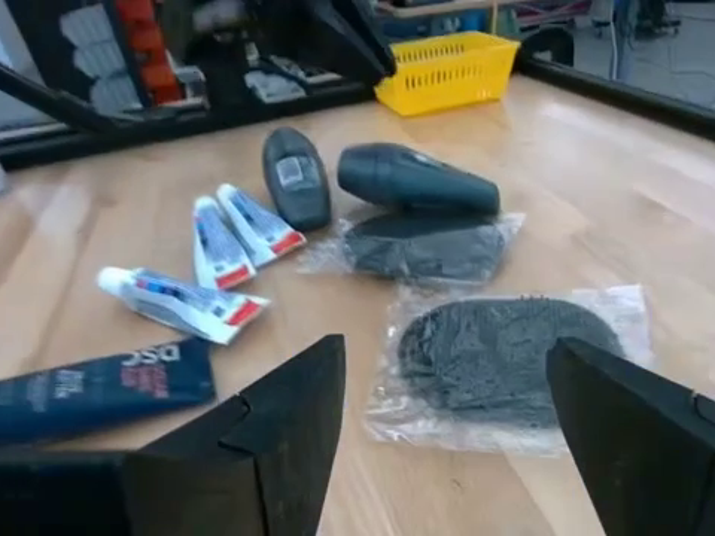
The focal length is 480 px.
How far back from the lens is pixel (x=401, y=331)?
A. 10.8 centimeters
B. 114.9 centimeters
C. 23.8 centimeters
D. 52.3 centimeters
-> C. 23.8 centimeters
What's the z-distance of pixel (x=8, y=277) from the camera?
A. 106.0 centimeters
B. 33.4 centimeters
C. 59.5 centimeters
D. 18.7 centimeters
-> B. 33.4 centimeters
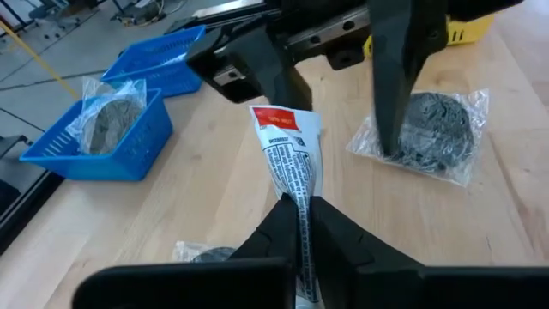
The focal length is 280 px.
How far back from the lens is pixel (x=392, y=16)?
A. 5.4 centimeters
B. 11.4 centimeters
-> B. 11.4 centimeters
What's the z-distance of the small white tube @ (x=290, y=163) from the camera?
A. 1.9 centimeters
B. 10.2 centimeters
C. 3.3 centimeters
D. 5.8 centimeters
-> B. 10.2 centimeters
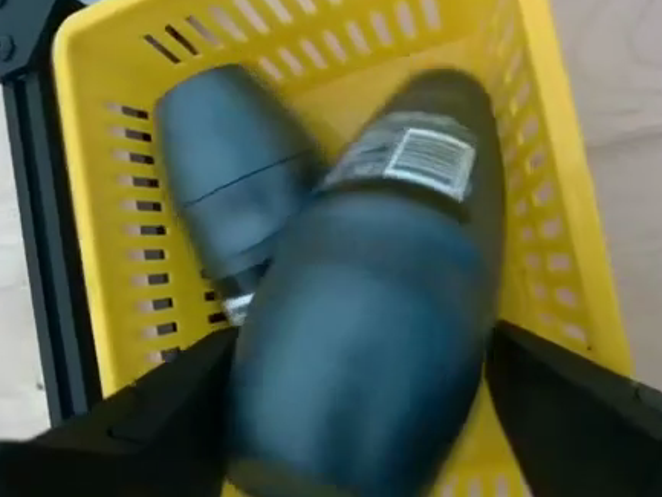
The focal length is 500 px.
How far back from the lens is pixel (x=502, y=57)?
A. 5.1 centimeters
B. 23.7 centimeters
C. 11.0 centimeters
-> C. 11.0 centimeters
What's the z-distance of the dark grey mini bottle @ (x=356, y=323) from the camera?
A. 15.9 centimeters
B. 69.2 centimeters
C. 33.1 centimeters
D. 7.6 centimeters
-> D. 7.6 centimeters
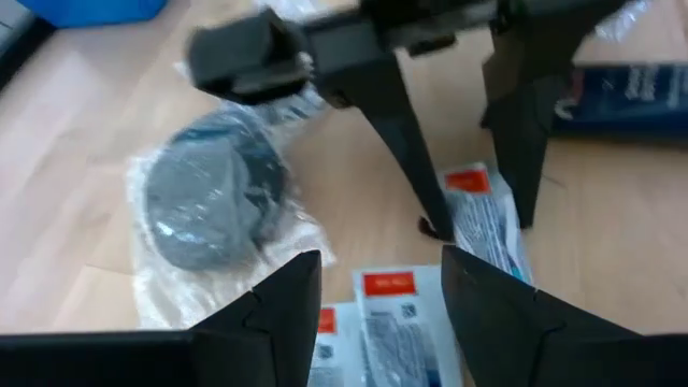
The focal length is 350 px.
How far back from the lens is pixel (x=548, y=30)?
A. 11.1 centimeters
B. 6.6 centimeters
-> A. 11.1 centimeters
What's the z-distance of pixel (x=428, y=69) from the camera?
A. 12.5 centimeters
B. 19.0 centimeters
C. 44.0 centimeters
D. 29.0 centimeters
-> B. 19.0 centimeters
